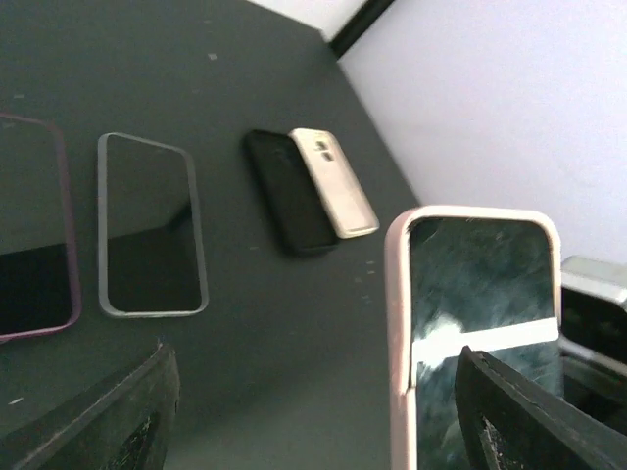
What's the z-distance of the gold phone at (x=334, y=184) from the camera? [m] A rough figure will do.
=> 0.48 metres.
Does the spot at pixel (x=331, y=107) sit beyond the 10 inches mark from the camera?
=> Yes.
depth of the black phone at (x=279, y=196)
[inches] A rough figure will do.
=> 16 inches.
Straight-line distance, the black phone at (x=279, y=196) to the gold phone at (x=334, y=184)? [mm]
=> 103 millimetres.
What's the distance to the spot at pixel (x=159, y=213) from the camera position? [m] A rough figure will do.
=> 0.29 metres.
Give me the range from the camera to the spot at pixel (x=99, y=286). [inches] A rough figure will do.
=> 10 inches.
